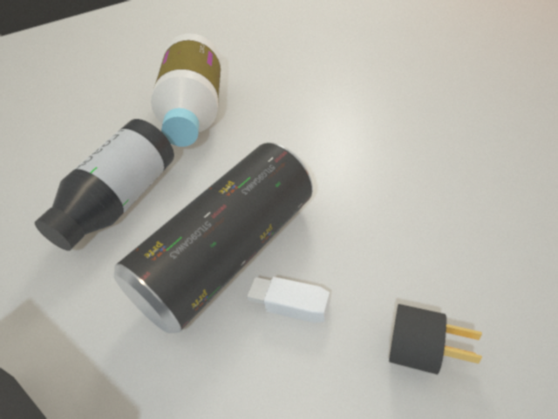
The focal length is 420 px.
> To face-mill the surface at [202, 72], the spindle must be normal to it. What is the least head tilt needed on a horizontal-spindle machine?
Roughly 45 degrees
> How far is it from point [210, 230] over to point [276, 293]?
Roughly 2.1 inches
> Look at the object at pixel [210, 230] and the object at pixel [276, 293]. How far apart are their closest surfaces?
Roughly 0.4 inches
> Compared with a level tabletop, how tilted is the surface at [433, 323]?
Roughly 4 degrees
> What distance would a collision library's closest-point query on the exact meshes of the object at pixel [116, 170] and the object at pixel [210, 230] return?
Roughly 2.3 inches
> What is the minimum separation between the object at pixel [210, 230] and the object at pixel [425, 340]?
Roughly 3.5 inches
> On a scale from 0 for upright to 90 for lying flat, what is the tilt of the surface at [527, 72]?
Roughly 90 degrees
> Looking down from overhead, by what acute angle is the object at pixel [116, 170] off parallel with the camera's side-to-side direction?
Roughly 64 degrees
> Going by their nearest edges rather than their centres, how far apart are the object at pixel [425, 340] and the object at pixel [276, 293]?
Roughly 1.5 inches
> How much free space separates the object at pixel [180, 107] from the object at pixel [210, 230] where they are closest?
Roughly 2.7 inches
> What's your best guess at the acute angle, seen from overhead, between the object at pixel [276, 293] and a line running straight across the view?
Roughly 18 degrees
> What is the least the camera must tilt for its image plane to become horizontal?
Roughly 44 degrees
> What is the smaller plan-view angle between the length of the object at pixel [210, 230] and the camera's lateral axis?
Roughly 51 degrees
